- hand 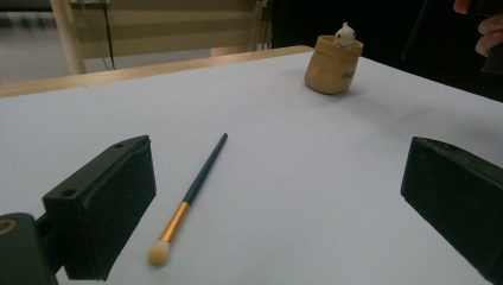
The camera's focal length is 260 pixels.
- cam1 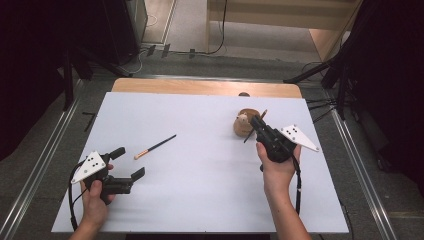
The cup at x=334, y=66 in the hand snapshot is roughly 0.071 m across.
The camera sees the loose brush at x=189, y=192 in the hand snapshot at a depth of 0.203 m.
